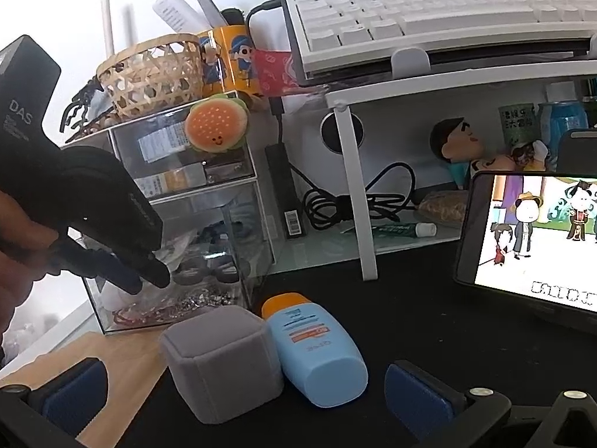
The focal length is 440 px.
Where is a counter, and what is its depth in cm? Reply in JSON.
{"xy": [459, 333], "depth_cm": 22.6}
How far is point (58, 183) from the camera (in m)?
0.191
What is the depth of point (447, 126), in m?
0.476
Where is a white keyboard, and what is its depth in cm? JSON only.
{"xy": [459, 4], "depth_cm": 26.3}
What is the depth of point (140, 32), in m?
0.547
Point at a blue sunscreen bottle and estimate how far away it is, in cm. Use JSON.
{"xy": [316, 350], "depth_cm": 21.0}
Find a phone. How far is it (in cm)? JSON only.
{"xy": [582, 248], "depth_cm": 18.2}
